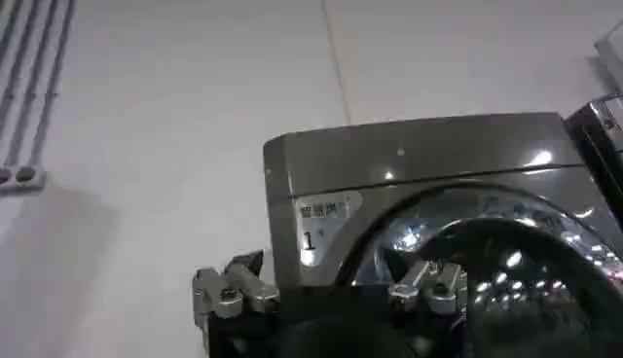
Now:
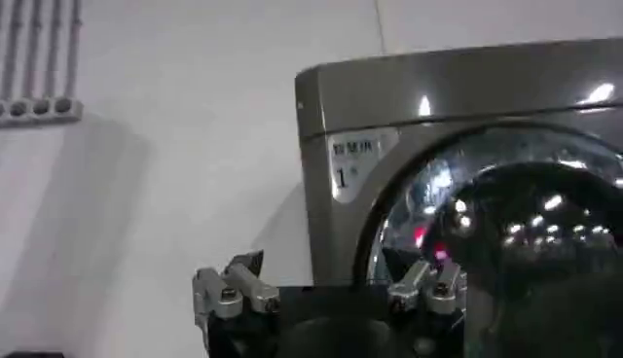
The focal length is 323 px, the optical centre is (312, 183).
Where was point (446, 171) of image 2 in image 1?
[408, 231]
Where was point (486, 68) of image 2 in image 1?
[438, 136]
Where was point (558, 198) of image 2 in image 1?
[517, 255]
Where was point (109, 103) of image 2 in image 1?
[76, 171]
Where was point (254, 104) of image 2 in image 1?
[226, 171]
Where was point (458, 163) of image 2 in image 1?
[419, 223]
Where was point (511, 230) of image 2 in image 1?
[480, 288]
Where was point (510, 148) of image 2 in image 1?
[467, 207]
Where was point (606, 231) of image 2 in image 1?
[565, 285]
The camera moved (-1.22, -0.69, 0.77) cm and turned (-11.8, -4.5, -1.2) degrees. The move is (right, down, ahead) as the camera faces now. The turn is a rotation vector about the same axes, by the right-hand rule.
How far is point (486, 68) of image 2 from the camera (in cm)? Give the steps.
Match in image 1: (438, 136)
Lens distortion: small
With the camera's turn undone = (438, 136) rotated by (11.8, 4.5, 1.2) degrees = (478, 65)
Shift in x = 478 - 486 = -8 px, too small to triangulate
Estimated depth ~ 58.5 cm
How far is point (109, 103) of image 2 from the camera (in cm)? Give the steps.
Match in image 1: (76, 171)
Lens distortion: small
With the camera's turn undone = (76, 171) rotated by (11.8, 4.5, 1.2) degrees = (108, 101)
Shift in y = 101 - 103 = -2 px, too small to triangulate
Estimated depth ~ 163.3 cm
